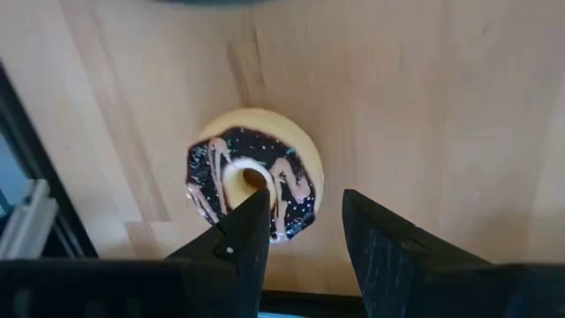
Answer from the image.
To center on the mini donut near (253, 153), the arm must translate left.
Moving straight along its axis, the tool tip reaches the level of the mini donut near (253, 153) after 1.5 inches.
